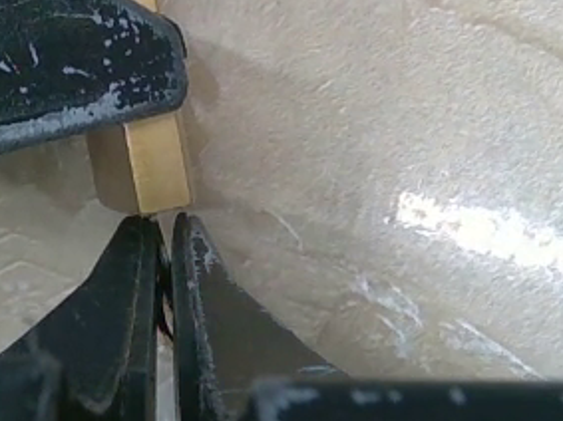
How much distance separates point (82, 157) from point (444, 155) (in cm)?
8.0

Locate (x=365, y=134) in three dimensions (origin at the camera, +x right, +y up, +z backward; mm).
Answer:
(17, 16, -166)

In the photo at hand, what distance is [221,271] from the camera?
4.47 inches

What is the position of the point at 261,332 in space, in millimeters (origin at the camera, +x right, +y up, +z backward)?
(-2, -14, -90)

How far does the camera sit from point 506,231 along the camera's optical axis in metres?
0.16

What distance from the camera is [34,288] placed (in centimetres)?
17.5

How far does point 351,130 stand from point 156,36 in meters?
0.07

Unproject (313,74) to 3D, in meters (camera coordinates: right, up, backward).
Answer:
(0.007, 0.030, -0.170)

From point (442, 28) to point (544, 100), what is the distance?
0.03 metres

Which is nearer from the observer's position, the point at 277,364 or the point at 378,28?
the point at 277,364

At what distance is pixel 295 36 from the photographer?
17.2 cm

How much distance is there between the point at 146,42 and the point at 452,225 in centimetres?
7.7

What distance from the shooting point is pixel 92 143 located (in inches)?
5.22

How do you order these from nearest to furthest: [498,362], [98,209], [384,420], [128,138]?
[384,420] → [128,138] → [498,362] → [98,209]

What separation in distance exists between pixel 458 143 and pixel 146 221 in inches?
2.57

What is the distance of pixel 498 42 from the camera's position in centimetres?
16.3

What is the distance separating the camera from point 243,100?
172mm

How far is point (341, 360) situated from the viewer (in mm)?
160

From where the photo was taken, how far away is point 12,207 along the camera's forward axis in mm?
179

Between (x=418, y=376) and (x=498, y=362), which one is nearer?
(x=418, y=376)

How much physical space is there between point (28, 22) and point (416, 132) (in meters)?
0.09

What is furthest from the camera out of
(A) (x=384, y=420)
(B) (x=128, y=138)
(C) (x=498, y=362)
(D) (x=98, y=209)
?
(D) (x=98, y=209)

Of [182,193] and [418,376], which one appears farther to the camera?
[182,193]
